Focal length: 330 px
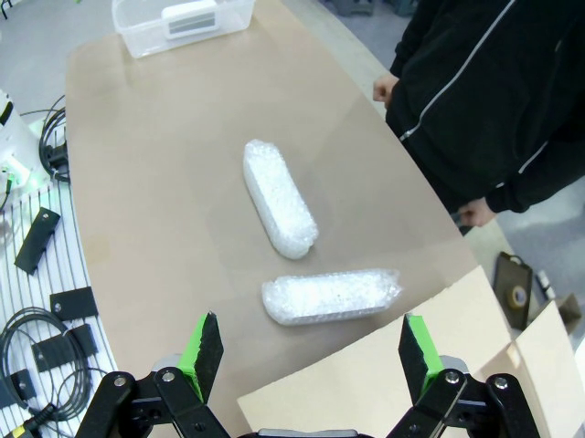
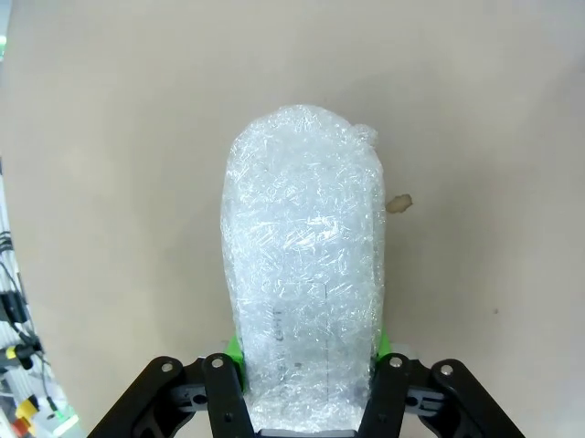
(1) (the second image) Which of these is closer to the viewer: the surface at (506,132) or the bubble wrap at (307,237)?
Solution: bubble wrap at (307,237)
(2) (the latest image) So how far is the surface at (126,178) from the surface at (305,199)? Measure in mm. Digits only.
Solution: 170
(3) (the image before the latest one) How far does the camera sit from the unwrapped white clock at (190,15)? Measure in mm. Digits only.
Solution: 574
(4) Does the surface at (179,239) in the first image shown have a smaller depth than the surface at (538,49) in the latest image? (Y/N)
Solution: N.
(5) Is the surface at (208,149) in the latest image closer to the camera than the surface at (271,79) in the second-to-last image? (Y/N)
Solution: Y.
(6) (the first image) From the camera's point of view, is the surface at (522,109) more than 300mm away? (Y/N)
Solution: Y.
